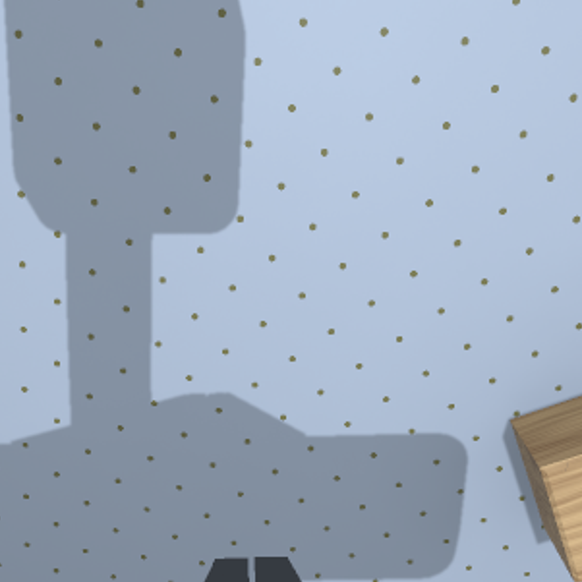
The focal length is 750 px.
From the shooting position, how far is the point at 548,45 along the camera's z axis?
0.164 m

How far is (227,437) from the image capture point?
19.2 centimetres

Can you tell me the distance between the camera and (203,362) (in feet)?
0.605

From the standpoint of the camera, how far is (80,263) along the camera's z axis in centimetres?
17.5

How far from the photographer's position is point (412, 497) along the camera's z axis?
200 millimetres

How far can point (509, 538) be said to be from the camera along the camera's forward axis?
206 mm

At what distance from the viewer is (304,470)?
196mm

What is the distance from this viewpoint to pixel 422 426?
7.60 inches

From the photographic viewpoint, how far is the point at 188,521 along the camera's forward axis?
0.200 meters
